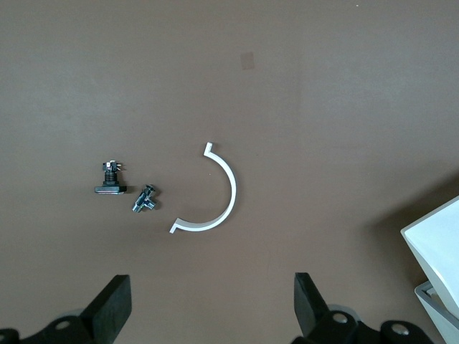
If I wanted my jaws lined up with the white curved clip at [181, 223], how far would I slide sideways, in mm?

92 millimeters left, approximately.

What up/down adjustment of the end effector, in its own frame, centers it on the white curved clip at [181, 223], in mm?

You'd move 70 millimeters down.

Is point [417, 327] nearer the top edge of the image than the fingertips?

No.

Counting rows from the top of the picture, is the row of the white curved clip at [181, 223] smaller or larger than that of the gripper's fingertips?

The row number is smaller for the white curved clip at [181, 223].

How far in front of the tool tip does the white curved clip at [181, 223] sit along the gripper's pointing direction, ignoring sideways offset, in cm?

Still 38.7 centimeters.

